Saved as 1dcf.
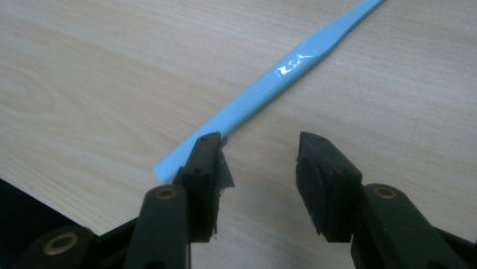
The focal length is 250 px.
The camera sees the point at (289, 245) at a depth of 0.13 meters.
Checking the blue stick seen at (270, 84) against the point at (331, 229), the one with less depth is the point at (331, 229).
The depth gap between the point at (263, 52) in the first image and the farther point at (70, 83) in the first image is 0.03 meters.
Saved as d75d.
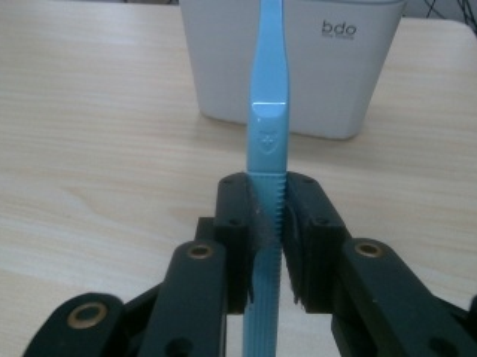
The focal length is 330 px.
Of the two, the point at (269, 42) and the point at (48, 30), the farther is the point at (48, 30).
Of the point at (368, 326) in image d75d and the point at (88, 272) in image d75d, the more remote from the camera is the point at (88, 272) in image d75d.
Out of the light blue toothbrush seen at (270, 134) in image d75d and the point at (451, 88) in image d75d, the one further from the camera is the point at (451, 88) in image d75d.
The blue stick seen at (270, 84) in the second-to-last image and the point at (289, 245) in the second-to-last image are 0.09 meters apart.
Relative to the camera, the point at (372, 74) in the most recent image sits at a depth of 0.22 meters.
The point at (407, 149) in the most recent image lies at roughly 0.26 meters from the camera.
